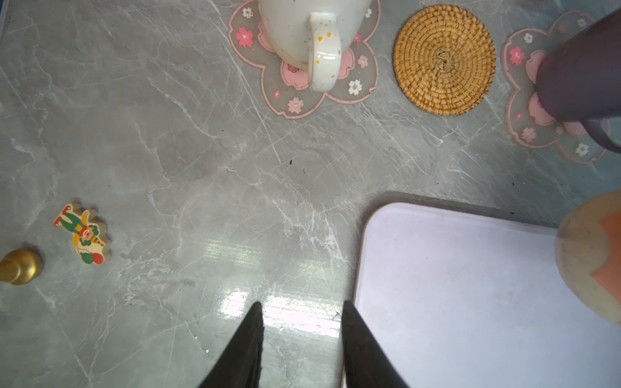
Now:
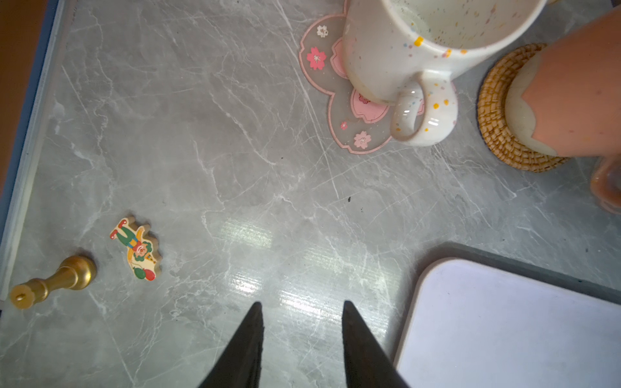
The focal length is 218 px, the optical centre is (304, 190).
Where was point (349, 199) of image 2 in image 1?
[291, 162]
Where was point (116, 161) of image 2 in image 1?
[58, 151]
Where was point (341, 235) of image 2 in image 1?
[287, 197]
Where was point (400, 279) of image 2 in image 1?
[348, 232]
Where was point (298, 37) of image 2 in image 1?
[226, 20]
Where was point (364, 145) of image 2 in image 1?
[298, 110]
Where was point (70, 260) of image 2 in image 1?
[12, 254]
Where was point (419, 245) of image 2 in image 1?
[362, 198]
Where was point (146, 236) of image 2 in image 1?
[92, 220]
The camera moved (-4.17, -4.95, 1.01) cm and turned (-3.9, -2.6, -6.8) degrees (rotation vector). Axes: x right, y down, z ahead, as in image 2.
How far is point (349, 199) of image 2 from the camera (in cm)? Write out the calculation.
Match in image 1: (291, 162)
Lens distortion: small
With the camera's turn undone = (291, 162) rotated by (3.9, 2.6, 6.8) degrees = (305, 146)
Shift in y = 146 - 199 = -53 px
Pixels from centre = 146 - 190 = -44 px
Depth = (focal length * move down - pixels from centre * move ahead) / shift = (218 * (-4.95) - (-44) * 1.01) / (-53) = (-1079.1 - (-44.44)) / (-53) = -1034.66 / (-53) = 19.5 cm
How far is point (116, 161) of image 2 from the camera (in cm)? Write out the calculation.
Match in image 1: (58, 151)
Lens distortion: small
With the camera's turn undone = (58, 151) rotated by (3.9, 2.6, 6.8) degrees = (82, 110)
Shift in y = 110 - 161 = -51 px
Pixels from centre = 110 - 190 = -80 px
Depth = (focal length * move down - pixels from centre * move ahead) / shift = (218 * (-4.95) - (-80) * 1.01) / (-51) = (-1079.1 - (-80.8)) / (-51) = -998.3 / (-51) = 19.6 cm
